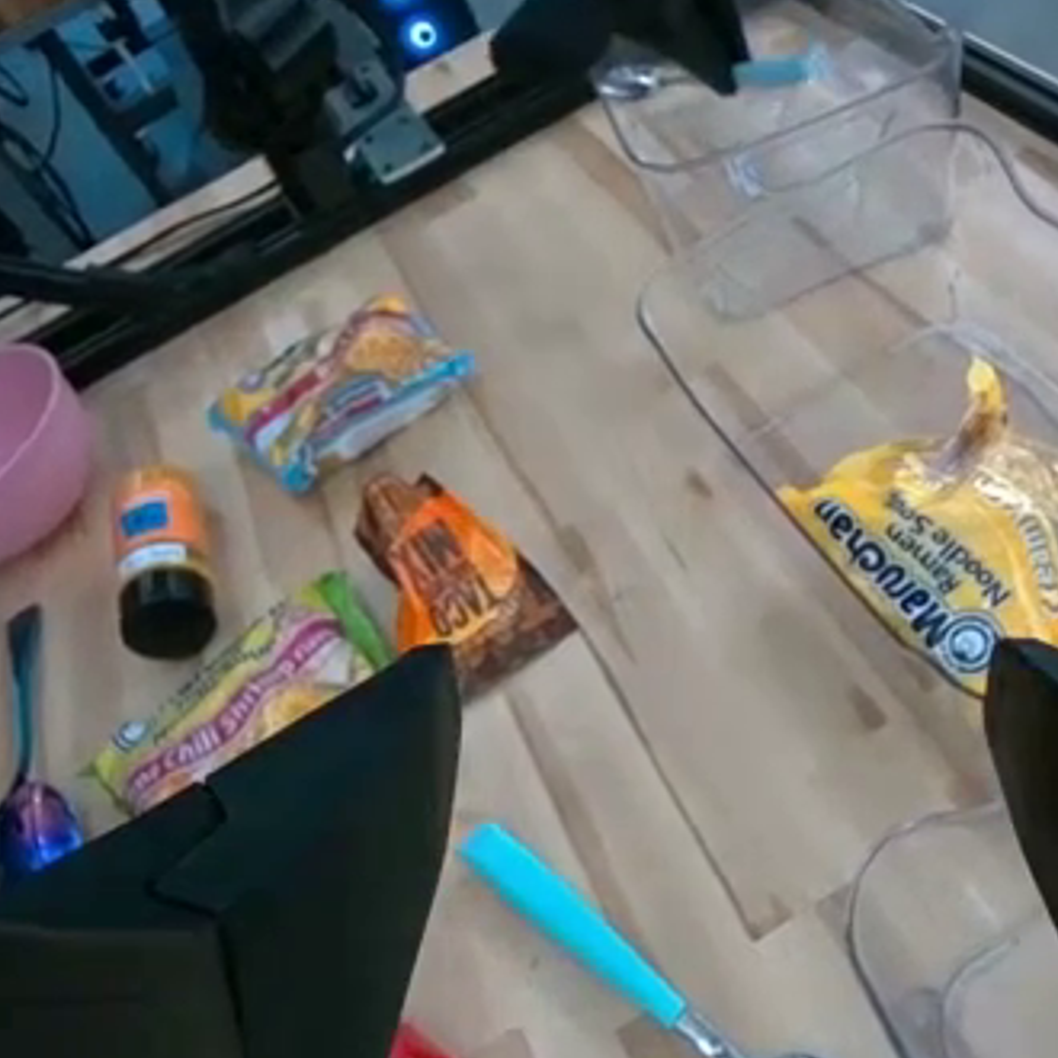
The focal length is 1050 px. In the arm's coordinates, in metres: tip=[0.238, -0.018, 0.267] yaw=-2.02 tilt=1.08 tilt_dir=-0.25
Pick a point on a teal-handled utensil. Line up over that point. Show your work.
Teal-handled utensil: pixel (559, 902)
Spot straight below the gripper: below the picture
Error right in the picture: about -0.141 m
Error up in the picture: about 0.082 m
Picture right, in the arm's axes = (cos(yaw), sin(yaw)) = (cos(-2.02), sin(-2.02)) = (-0.434, -0.901)
Picture up, in the arm's axes = (-sin(yaw), cos(yaw)) = (0.901, -0.434)
Move = error right * picture right + error up * picture up = -0.141 * (-0.434, -0.901) + 0.082 * (0.901, -0.434) = (0.135, 0.091) m
Target = tip + move = (0.238, -0.018) + (0.135, 0.091) = (0.373, 0.073) m
Distance to move = sqrt(0.135^2 + 0.091^2) = 0.163 m
Lined up already (within 0.02 m)? 0.163 >= 0.02, so no
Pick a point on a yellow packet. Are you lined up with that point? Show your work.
Yellow packet: pixel (985, 533)
Spot straight below the gripper: below the picture
Error right in the picture: about 0.036 m
Error up in the picture: about 0.186 m
Picture right, in the arm's axes = (cos(yaw), sin(yaw)) = (cos(-2.02), sin(-2.02)) = (-0.434, -0.901)
Picture up, in the arm's axes = (-sin(yaw), cos(yaw)) = (0.901, -0.434)
Move = error right * picture right + error up * picture up = 0.036 * (-0.434, -0.901) + 0.186 * (0.901, -0.434) = (0.152, -0.113) m
Target = tip + move = (0.238, -0.018) + (0.152, -0.113) = (0.390, -0.131) m
Distance to move = sqrt(0.152^2 + (-0.113)^2) = 0.189 m
Lined up (within 0.02 m)? 0.189 >= 0.02, so no
